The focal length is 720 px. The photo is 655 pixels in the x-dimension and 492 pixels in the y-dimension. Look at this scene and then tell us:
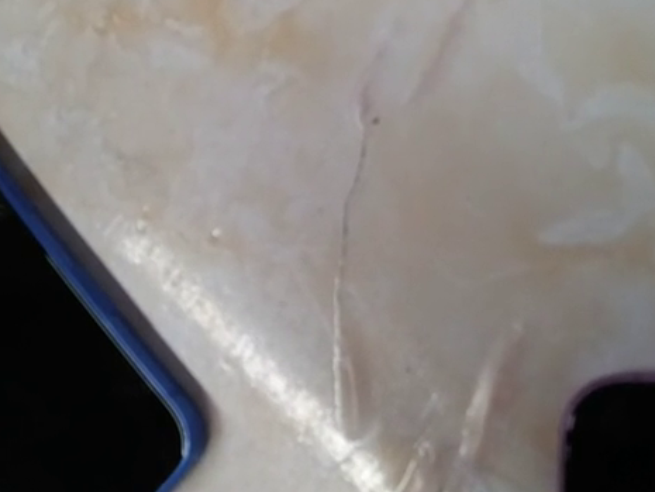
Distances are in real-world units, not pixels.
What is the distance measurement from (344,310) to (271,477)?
44mm

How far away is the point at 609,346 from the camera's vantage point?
0.459 ft

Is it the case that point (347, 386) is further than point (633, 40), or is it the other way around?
point (347, 386)

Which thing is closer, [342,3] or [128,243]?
[342,3]

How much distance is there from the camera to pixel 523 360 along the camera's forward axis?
5.76 inches

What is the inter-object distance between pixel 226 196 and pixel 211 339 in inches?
1.39

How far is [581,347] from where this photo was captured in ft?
0.466

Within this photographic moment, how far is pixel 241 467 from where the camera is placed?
0.170 m

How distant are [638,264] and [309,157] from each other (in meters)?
0.077

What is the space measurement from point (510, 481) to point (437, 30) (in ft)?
0.325

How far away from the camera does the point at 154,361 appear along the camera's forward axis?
0.175 metres

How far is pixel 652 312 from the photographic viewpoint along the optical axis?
13.7 centimetres

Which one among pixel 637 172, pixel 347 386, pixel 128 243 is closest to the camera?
pixel 637 172

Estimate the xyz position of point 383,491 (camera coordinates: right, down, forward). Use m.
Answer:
(0.013, 0.054, 0.156)

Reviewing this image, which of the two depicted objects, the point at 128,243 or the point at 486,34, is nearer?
the point at 486,34

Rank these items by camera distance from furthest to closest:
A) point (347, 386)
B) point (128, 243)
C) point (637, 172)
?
point (128, 243) > point (347, 386) > point (637, 172)

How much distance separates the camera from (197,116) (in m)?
0.180

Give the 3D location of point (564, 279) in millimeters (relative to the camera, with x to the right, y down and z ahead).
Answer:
(48, 7, 144)

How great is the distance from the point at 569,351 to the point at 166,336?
9.8cm

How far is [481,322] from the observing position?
0.150 meters

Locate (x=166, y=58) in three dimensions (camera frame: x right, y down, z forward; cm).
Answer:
(-4.3, -5.0, 18.5)

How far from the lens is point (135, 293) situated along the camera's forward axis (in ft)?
0.605
